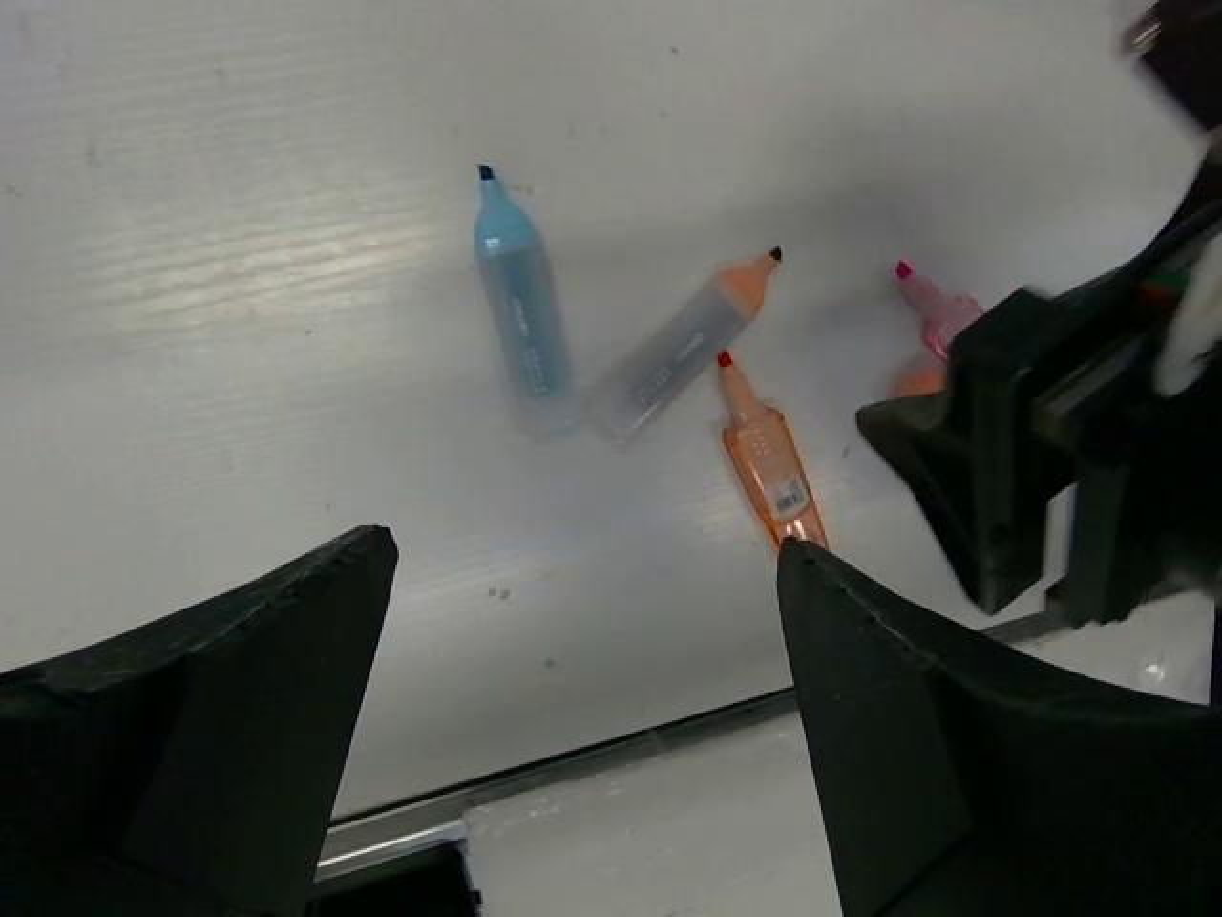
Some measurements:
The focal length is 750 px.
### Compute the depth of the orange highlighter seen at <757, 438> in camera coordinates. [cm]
31.2 cm

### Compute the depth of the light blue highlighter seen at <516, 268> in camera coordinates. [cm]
27.7 cm

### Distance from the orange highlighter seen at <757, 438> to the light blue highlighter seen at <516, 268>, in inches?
4.7 in

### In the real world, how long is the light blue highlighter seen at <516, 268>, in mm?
100 mm

